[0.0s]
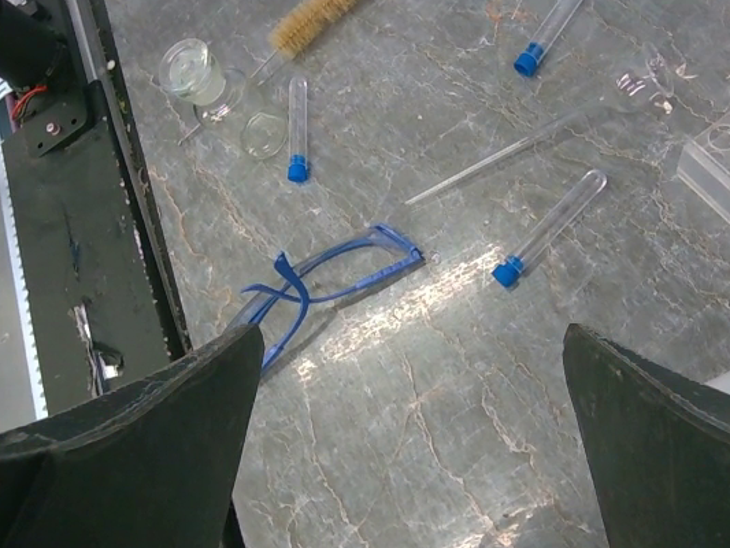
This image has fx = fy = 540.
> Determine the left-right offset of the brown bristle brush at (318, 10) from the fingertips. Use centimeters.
7.1 centimeters to the left
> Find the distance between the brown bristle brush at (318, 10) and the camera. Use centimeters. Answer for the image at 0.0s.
about 40.2 centimeters
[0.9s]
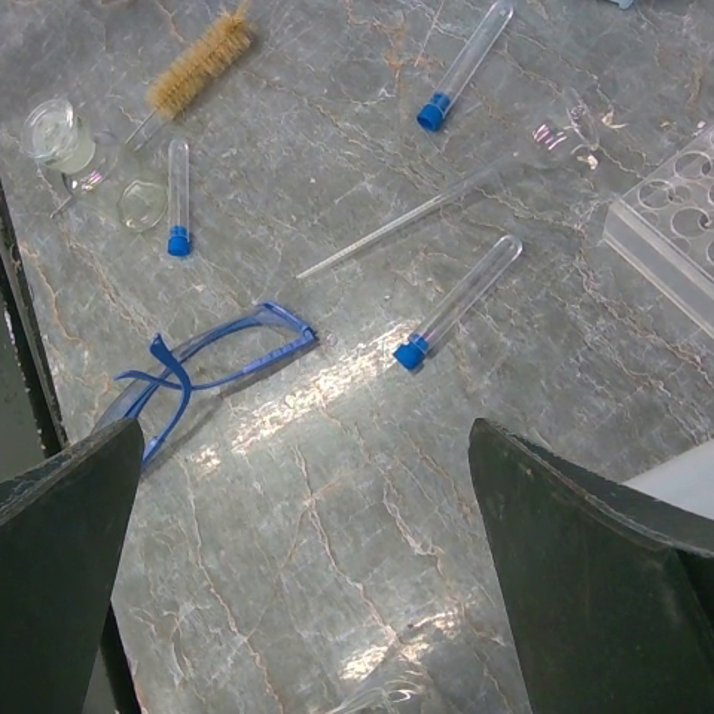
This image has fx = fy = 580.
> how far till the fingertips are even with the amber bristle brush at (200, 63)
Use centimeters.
about 32.6 centimeters
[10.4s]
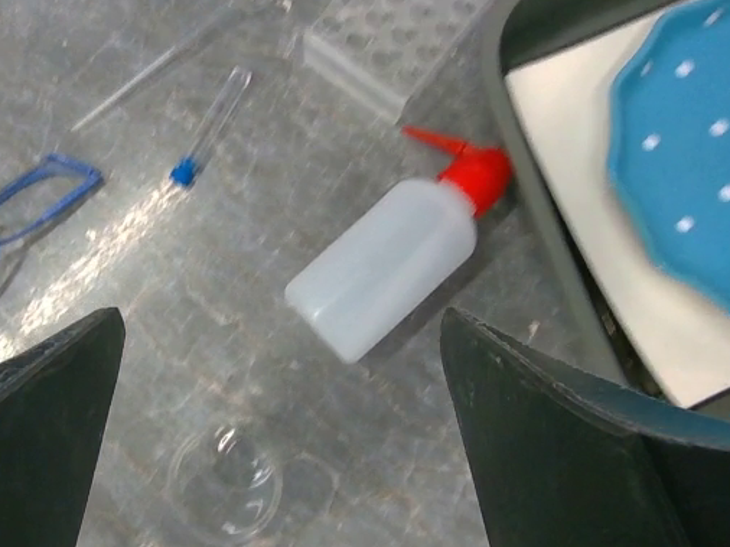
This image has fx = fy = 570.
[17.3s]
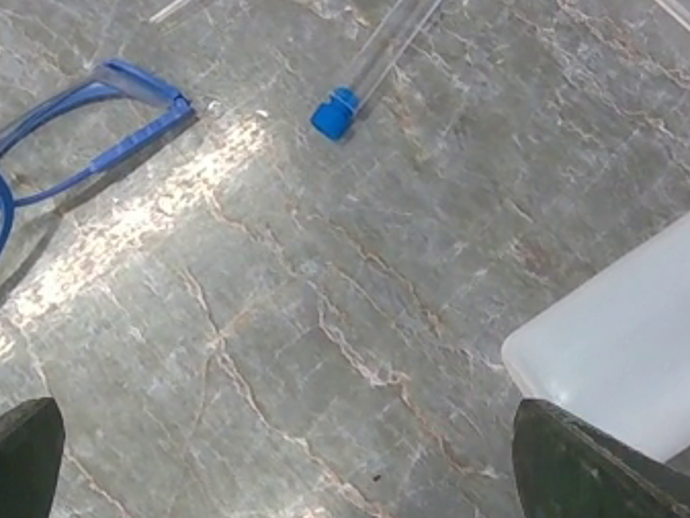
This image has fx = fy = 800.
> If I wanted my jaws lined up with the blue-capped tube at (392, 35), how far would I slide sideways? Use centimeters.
4.0 centimeters to the right
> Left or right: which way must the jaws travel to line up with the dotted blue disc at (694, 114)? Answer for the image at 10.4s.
right
